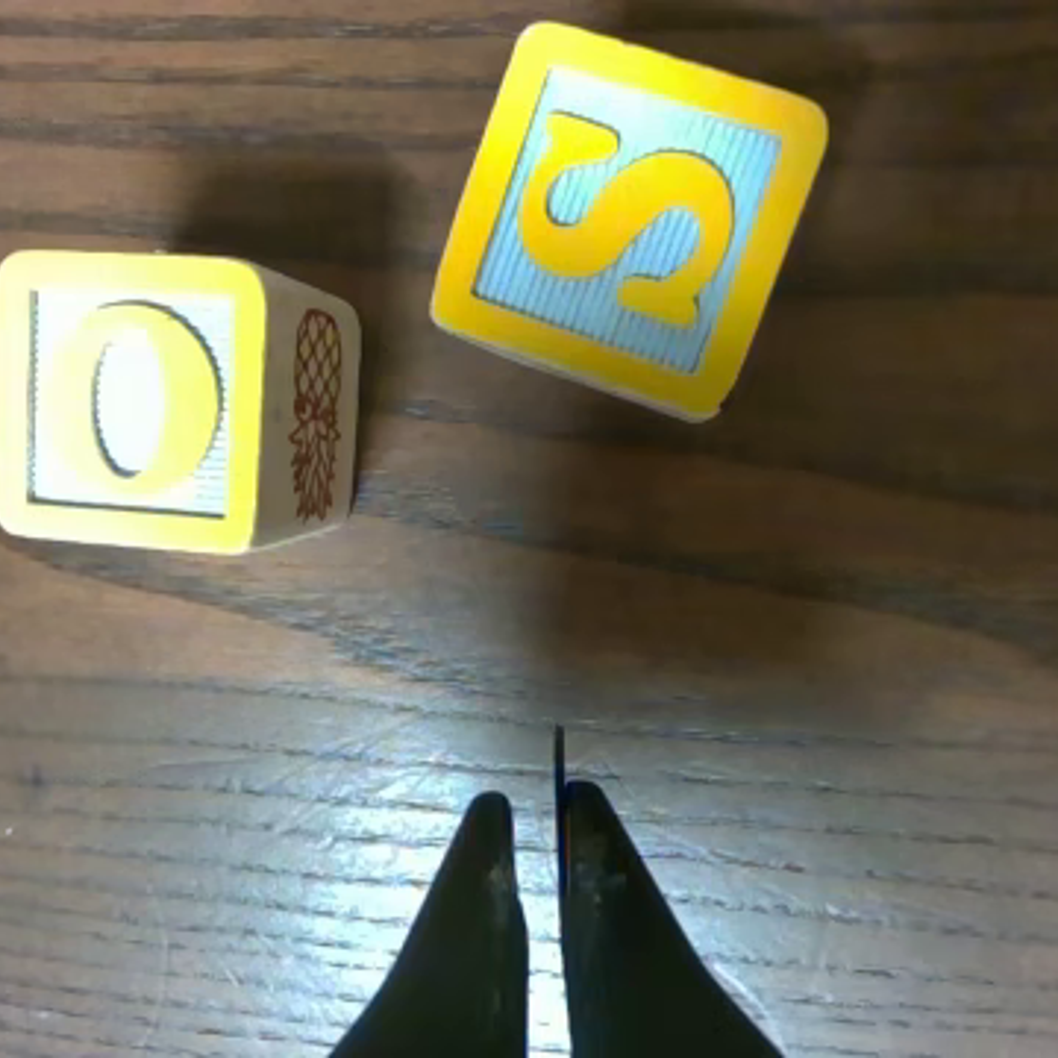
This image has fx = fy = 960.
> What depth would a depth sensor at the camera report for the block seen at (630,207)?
9 cm.
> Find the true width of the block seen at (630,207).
3 cm.
